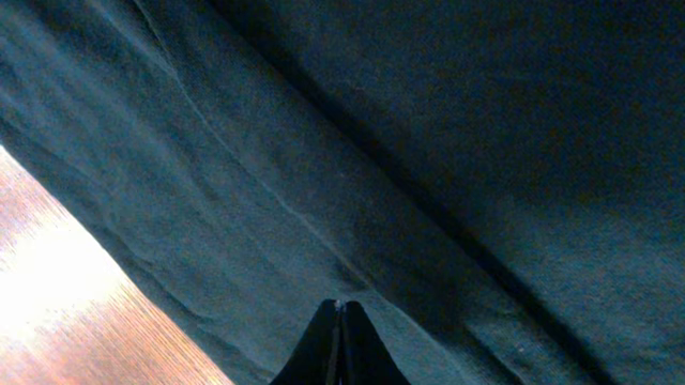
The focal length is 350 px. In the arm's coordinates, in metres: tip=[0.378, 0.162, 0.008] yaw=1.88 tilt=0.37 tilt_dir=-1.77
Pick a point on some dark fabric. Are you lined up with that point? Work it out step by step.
Dark fabric: pixel (405, 155)
Spot straight below the gripper: (352, 294)
Error right in the picture ~ 0.014 m
Error up in the picture ~ 0.043 m
Picture right, in the arm's axes = (cos(yaw), sin(yaw)) = (cos(1.88), sin(1.88)) = (-0.304, 0.953)
Picture up, in the arm's axes = (-sin(yaw), cos(yaw)) = (-0.953, -0.304)
Move = error right * picture right + error up * picture up = 0.014 * (-0.304, 0.953) + 0.043 * (-0.953, -0.304) = (-0.045, 0.000) m
Target = tip + move = (0.378, 0.162) + (-0.045, 0.000) = (0.333, 0.162) m
Distance to move = sqrt((-0.045)**2 + 0.000**2) = 0.045 m
Lined up (within 0.02 m)? 0.045 >= 0.02, so no
